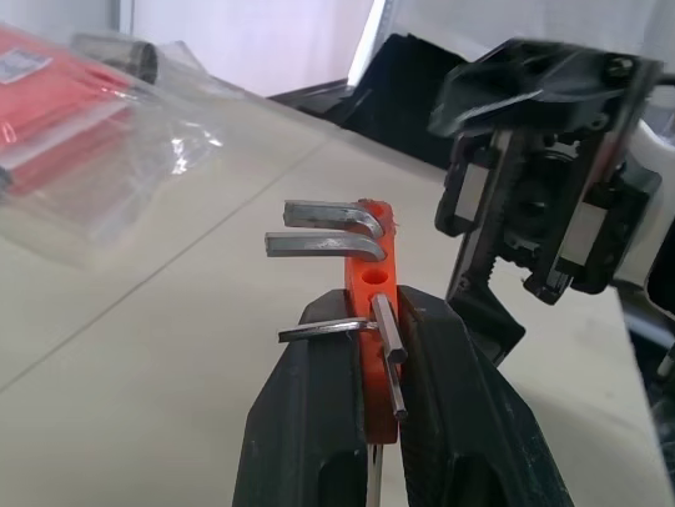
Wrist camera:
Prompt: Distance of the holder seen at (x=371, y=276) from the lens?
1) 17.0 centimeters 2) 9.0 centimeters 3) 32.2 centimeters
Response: 2

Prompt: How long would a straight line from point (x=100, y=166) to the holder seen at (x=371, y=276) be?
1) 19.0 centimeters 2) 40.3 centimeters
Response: 2

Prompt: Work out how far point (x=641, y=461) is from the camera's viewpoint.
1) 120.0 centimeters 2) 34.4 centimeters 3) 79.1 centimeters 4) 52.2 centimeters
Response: 2

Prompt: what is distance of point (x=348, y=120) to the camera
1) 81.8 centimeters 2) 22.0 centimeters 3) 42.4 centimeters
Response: 1

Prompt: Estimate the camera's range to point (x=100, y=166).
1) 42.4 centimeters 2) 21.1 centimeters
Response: 1

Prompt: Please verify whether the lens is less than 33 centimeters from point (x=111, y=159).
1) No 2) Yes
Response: 1

